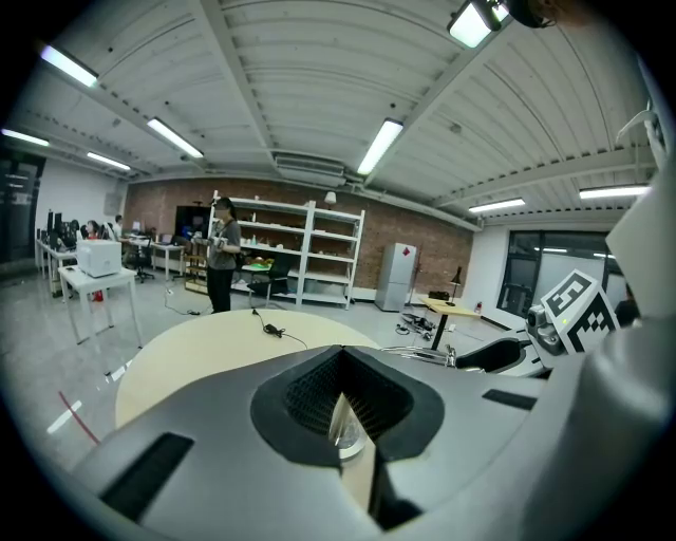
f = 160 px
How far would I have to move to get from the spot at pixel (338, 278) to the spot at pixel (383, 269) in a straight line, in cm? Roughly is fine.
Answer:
110 centimetres or so.
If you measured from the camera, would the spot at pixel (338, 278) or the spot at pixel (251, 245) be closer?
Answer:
The spot at pixel (251, 245), I think.
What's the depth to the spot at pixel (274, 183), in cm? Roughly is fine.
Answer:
Its depth is about 317 centimetres.
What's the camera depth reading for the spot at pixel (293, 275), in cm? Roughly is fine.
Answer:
It's about 292 centimetres away.
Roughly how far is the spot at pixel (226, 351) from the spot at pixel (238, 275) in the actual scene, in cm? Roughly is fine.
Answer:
Looks like 306 centimetres.
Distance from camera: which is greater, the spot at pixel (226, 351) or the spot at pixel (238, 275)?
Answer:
The spot at pixel (238, 275) is the farther one.
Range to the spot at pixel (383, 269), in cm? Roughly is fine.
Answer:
The camera is 359 centimetres from the spot at pixel (383, 269).
